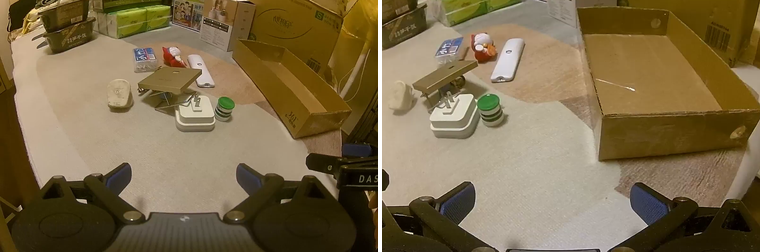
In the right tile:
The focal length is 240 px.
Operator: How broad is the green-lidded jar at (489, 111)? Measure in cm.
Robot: About 2.9 cm.
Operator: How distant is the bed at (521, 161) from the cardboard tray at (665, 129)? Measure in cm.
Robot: Best guess: 15.8 cm.
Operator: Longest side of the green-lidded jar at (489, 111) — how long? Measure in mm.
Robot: About 43 mm.
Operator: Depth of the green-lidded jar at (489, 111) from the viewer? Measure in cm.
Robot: Approximately 29.1 cm.
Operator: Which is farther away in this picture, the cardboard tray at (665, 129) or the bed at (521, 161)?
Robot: the bed
